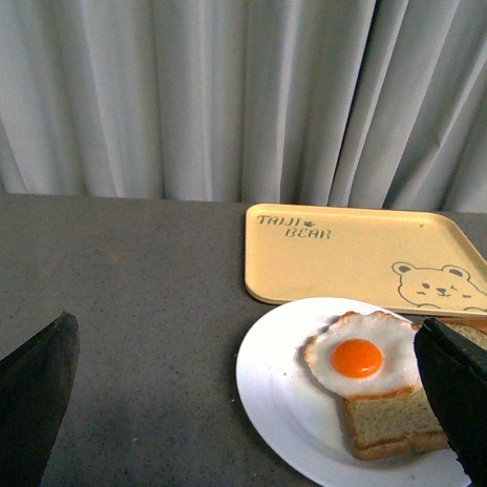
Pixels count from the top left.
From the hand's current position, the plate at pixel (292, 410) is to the right.
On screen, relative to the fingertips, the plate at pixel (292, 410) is lower.
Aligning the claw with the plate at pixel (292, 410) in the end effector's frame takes 6 centimetres right and 23 centimetres down.
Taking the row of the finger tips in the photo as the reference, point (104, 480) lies below it.
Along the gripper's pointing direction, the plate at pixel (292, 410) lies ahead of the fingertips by 16 centimetres.
